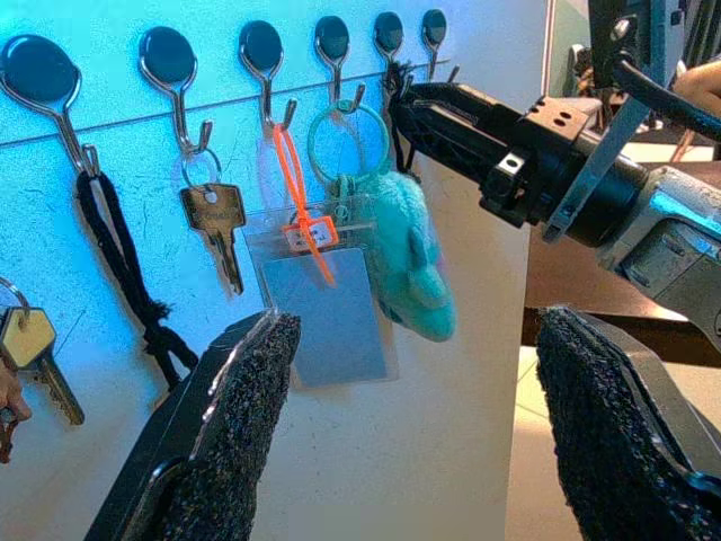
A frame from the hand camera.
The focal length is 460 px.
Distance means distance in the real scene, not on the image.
Any idea how far pixel <251, 363> is from pixel <201, 238>? Tell me briefly. The straight-line distance between pixel <251, 363> and pixel <201, 238> is 11.9 cm.
Any idea how far pixel <71, 280> is from pixel <505, 127>? Tell me briefly. The straight-line distance between pixel <71, 280> and pixel <505, 127> is 21.0 cm.
Any idea how far pixel <33, 42> is from pixel <380, 61>? Tell me briefly. The straight-line distance between pixel <33, 42> and pixel <380, 61> is 17.3 cm.
What's the distance from my viewpoint to pixel <71, 280>? Use a full sentence. The distance between the camera and pixel <71, 280> comes out to 15.6 cm.
Is pixel <380, 61> nearer to the camera than pixel <201, 238>, or the other way round? Use a full sentence. Of pixel <201, 238> and pixel <380, 61>, the camera is closer to pixel <201, 238>.
Range to pixel <33, 42>? Tell me briefly. Pixel <33, 42> has a depth from the camera of 13.6 cm.
Give me the depth of pixel <251, 363>. Use a full sentence. The estimated depth of pixel <251, 363> from the camera is 8.8 cm.
